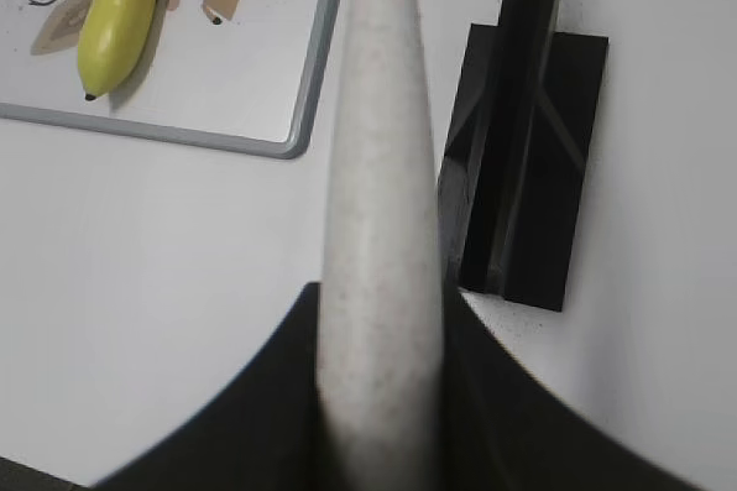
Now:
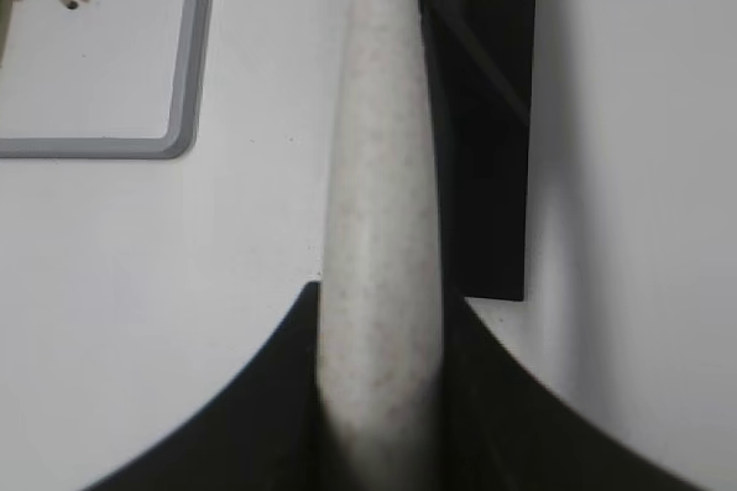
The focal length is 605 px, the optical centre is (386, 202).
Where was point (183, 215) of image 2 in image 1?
[293, 207]
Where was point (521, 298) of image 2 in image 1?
[560, 309]
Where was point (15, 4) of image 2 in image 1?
[167, 12]
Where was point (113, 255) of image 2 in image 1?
[233, 231]
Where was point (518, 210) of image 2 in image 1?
[567, 240]
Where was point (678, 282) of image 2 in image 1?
[686, 314]
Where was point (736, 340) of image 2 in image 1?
[725, 365]
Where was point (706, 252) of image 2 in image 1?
[712, 294]
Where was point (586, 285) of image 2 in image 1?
[613, 306]
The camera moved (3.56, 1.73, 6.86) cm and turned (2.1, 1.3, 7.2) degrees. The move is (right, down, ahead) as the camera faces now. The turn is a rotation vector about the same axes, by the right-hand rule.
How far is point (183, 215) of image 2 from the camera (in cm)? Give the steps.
Same point in image 1: (293, 207)
Lens distortion: small
With the camera's turn undone = (293, 207) rotated by (-2.1, -1.3, -7.2) degrees = (282, 242)
Disparity in x = 282 - 183 = 99 px
Pixels from centre = 282 - 386 = -104 px
Depth = (focal length × move right - pixels from centre × move ahead) / disparity = (605 × 3.56 - (-104) × 6.86) / 99 = (2153.8 - (-713.44)) / 99 = 2867.24 / 99 = 29.0 cm
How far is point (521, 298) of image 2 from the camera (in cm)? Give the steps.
Same point in image 1: (560, 309)
Lens distortion: small
With the camera's turn undone = (560, 309) rotated by (-2.1, -1.3, -7.2) degrees = (560, 309)
Disparity in x = 560 - 521 = 39 px
Pixels from centre = 560 - 386 = 174 px
Depth = (focal length × move right - pixels from centre × move ahead) / disparity = (605 × 3.56 - 174 × 6.86) / 39 = (2153.8 - 1193.64) / 39 = 960.16 / 39 = 24.6 cm
